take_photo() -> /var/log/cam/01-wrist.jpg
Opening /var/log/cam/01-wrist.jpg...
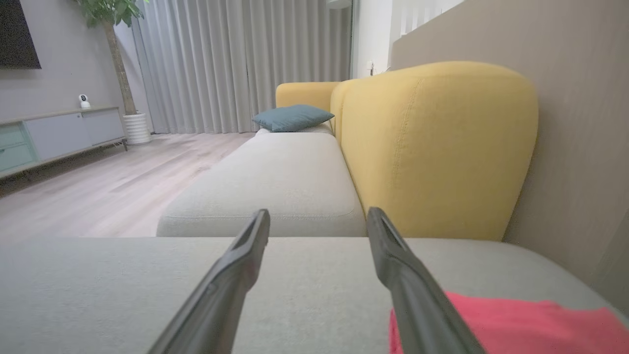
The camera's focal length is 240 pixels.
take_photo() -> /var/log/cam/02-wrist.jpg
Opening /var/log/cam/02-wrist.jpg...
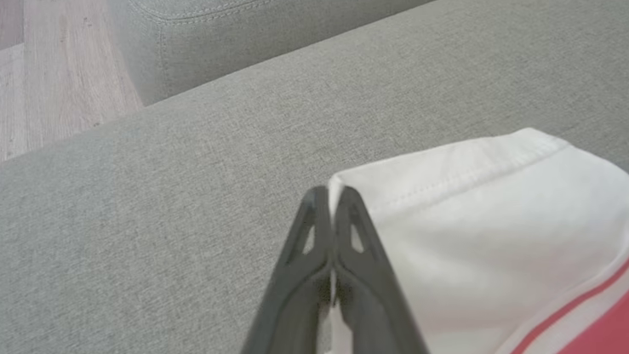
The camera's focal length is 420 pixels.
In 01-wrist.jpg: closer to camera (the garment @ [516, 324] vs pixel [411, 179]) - the garment @ [516, 324]
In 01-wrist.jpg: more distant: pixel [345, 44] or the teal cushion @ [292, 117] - pixel [345, 44]
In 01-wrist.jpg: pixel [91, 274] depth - 14.0 in
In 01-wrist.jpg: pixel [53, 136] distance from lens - 74.9 in
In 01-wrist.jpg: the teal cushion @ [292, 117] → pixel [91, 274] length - 57.7 in
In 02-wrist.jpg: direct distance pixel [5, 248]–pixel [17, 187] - 1.9 in
